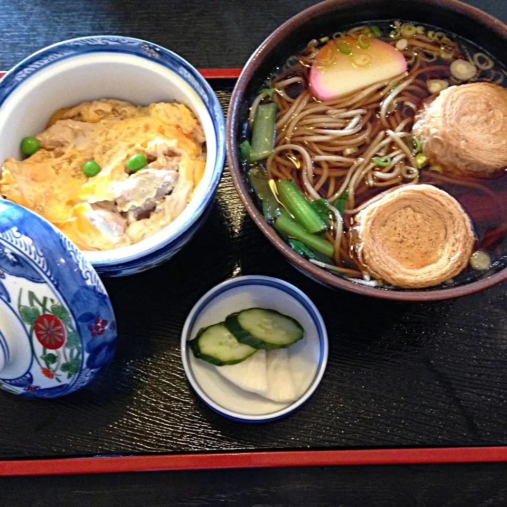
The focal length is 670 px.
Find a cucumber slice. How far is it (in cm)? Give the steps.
Position in the image: (264, 328)
Opposite edges: (224, 322), (303, 334)
Size in the image = sqrt((303 - 224)^2 + (334 - 322)^2) = 80 px
Real size ≈ 5.1 cm
Depth = focal length * real size / size in the image = 670 * 5.1 / 80 = 42.7 cm
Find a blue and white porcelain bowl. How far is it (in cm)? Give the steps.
Position in the image: (298, 353)
Opposite edges: (229, 418), (281, 280)
Size in the image = sqrt((281 - 229)^2 + (418 - 280)^2) = 147 px
Real size ≈ 9.7 cm
Depth = focal length * real size / size in the image = 670 * 9.7 / 147 = 44.2 cm
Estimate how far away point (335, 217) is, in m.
0.46
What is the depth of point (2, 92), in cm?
43.0
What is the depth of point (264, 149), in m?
0.46
